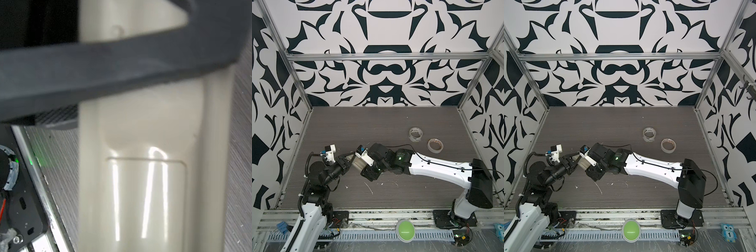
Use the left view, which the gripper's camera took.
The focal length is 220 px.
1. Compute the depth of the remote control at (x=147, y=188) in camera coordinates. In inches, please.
2.3 inches
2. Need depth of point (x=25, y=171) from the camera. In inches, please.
12.4 inches
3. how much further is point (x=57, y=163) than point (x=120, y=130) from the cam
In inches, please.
9.7 inches
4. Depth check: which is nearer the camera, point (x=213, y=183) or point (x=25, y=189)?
Point (x=213, y=183)
